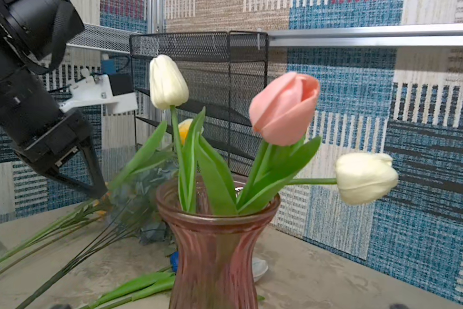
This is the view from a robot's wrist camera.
grip width for the pink tulip located at 283,106: 35 millimetres
which farther the pink tulip located at 283,106 vs the white tulip located at 366,174: the white tulip
